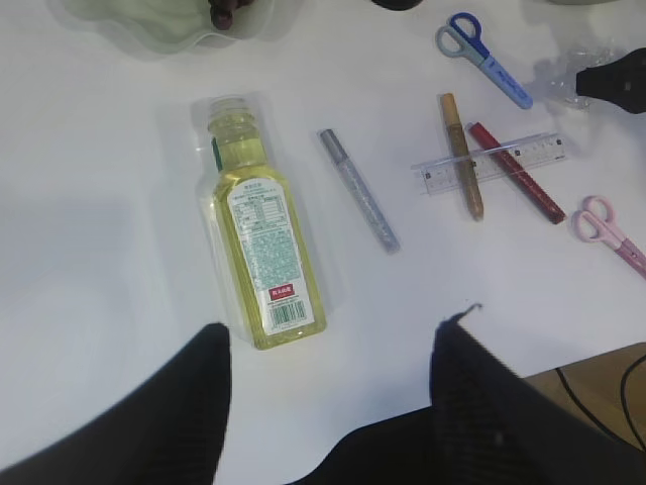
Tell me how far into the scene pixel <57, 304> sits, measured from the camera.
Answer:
Roughly 15.5 in
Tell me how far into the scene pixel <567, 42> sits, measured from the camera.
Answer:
Roughly 21.5 in
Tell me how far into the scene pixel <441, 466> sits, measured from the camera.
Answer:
Roughly 17.1 in
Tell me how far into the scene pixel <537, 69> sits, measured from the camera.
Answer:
Roughly 21.0 in
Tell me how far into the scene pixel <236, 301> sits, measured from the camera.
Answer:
Roughly 16.6 in
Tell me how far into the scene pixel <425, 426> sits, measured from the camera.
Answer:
Roughly 17.2 in
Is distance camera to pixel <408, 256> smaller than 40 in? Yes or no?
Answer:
Yes
